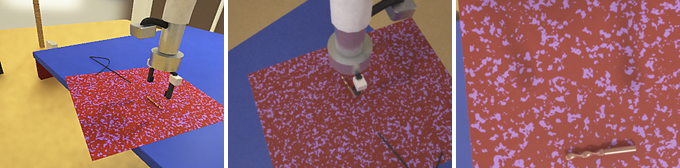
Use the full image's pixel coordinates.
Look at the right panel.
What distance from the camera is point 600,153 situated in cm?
21.4

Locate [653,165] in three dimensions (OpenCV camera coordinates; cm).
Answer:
(8.2, 7.8, 21.6)

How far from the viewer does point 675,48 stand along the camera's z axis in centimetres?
20.1

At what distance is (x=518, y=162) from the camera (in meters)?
0.227

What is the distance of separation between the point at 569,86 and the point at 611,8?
0.079 m

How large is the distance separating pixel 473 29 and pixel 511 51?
0.040 meters

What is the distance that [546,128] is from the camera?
0.221 meters

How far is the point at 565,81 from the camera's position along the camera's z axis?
214 mm

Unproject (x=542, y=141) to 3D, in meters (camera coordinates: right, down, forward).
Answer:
(-0.025, 0.056, 0.223)

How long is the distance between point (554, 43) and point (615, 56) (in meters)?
0.057

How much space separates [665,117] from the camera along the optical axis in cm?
20.9

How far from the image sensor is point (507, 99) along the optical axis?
0.724 ft

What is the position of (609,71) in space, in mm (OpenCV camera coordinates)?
(39, -12, 209)

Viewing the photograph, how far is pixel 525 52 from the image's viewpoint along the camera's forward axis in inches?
8.41

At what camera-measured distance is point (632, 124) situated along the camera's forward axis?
0.699 feet
